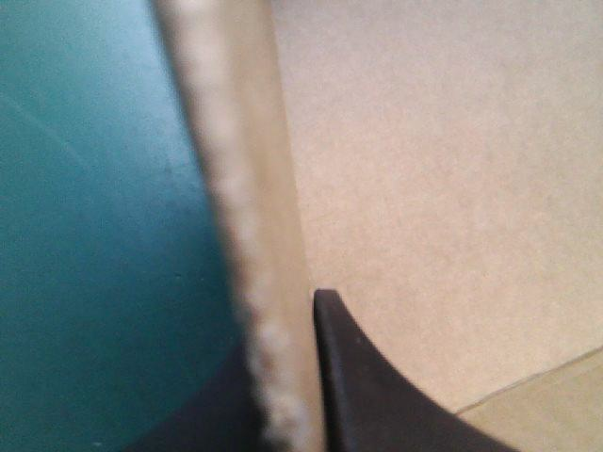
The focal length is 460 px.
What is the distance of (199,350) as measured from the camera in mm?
204

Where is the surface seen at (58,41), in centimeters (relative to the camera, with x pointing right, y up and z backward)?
(-10.3, 7.0, -20.3)

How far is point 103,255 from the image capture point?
0.650ft

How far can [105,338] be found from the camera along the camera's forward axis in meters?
0.198

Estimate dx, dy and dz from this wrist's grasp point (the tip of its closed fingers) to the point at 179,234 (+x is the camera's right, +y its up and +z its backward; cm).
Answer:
(-5.3, 1.7, -8.4)

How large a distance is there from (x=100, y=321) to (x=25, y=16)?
13.5 centimetres

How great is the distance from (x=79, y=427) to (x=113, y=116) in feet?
0.433

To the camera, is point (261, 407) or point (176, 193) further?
point (176, 193)

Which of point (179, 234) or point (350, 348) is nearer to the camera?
point (350, 348)

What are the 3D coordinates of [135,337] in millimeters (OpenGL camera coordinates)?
(-69, -58, -200)

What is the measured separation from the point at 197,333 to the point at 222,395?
13.8 centimetres

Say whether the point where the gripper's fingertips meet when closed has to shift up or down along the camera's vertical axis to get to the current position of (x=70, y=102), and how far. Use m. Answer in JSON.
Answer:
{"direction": "up", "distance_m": 0.074}

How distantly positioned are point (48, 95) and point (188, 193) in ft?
0.232

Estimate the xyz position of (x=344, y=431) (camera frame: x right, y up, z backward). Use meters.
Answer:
(0.006, -0.030, -0.062)

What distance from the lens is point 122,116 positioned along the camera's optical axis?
204mm

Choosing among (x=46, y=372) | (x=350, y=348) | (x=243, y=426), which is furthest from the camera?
(x=46, y=372)

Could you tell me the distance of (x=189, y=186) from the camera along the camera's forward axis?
0.205 metres

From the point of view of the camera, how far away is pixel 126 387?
199 mm

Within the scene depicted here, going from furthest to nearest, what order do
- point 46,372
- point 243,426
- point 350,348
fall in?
point 46,372
point 350,348
point 243,426

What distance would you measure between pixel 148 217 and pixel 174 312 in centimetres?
4.3

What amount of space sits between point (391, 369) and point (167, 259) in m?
0.143

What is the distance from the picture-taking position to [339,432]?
0.208 feet

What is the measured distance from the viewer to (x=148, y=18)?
0.675 feet

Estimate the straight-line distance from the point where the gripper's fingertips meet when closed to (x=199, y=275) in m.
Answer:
0.096

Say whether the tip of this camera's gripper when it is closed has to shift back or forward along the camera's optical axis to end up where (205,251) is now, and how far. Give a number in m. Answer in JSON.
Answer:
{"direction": "forward", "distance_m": 0.085}

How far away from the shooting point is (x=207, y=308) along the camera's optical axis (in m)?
0.205

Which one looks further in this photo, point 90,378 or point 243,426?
point 90,378
